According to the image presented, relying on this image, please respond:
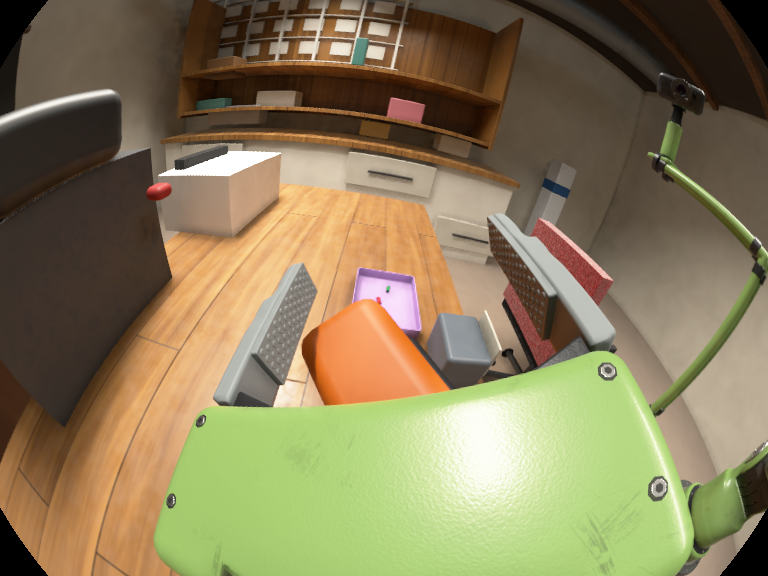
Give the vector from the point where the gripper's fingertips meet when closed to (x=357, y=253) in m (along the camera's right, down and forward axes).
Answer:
(-0.093, -0.094, 0.713)

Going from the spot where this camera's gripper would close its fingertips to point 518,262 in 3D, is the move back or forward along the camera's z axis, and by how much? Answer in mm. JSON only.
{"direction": "back", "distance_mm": 49}

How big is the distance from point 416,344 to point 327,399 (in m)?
0.08

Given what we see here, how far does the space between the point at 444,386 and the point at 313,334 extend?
80mm

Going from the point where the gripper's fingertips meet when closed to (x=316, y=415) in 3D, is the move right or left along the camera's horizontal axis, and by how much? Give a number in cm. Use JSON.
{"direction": "left", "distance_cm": 2.0}

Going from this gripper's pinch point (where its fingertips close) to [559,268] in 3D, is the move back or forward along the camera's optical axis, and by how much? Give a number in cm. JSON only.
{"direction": "back", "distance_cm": 6.6}

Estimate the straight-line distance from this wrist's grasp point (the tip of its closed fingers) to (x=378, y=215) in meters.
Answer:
1.08

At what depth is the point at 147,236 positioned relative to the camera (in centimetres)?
44.9

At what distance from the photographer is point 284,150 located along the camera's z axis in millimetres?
2061

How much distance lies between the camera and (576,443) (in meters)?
0.03

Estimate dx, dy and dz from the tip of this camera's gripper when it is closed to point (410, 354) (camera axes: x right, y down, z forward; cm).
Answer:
(0.7, 5.1, -1.5)

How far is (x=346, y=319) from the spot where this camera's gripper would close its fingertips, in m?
0.05

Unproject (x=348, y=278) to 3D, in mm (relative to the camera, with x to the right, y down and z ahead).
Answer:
(-99, -26, 735)

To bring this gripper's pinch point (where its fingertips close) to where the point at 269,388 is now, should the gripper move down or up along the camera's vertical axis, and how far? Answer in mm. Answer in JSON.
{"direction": "down", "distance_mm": 60}

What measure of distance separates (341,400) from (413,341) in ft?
0.27

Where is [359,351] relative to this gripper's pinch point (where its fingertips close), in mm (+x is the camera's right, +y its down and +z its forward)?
(-19, 51, -10)

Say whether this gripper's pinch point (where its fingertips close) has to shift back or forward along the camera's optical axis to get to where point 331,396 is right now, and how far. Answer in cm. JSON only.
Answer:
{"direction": "back", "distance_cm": 2.1}

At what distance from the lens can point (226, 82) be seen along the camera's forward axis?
211.3 centimetres

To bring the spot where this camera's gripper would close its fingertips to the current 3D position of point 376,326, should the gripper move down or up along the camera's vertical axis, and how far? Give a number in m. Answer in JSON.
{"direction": "down", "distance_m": 0.039}

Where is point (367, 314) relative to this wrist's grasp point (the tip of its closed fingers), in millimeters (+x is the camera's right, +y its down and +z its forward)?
(-16, 33, 5)
